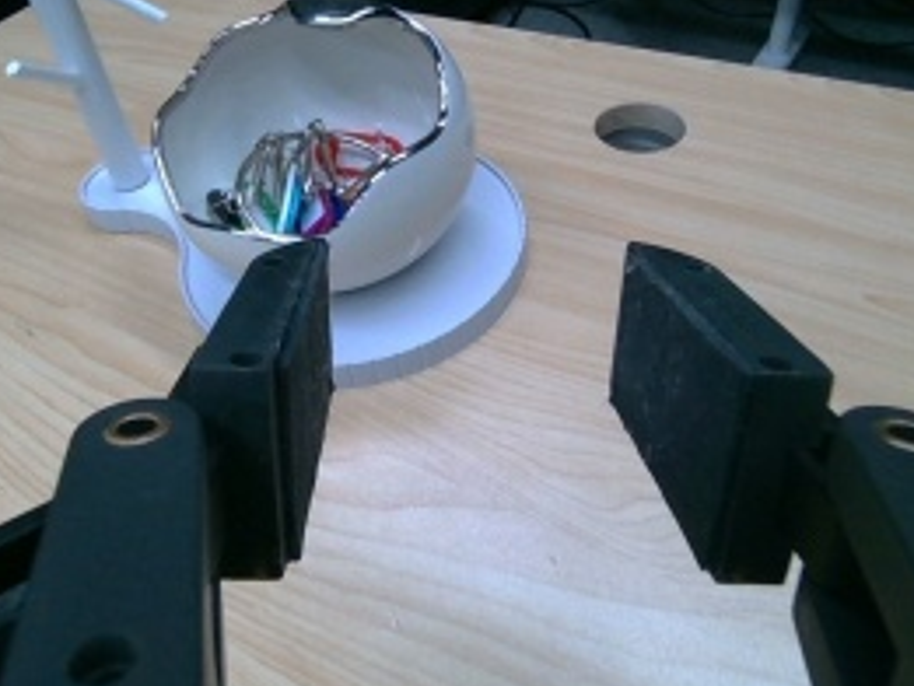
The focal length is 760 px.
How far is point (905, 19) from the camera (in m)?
1.678
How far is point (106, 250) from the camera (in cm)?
40.7
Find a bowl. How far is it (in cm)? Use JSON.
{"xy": [313, 134], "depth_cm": 36.8}
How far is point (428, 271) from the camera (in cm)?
34.4
